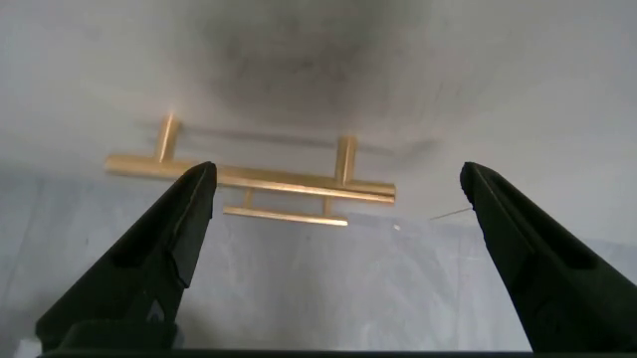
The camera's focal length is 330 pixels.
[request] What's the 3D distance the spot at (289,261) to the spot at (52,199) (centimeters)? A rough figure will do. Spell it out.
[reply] forty-five centimetres
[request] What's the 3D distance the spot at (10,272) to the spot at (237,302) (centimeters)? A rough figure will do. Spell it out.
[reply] forty centimetres
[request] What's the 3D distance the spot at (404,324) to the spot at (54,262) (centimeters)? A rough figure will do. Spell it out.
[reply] sixty-two centimetres
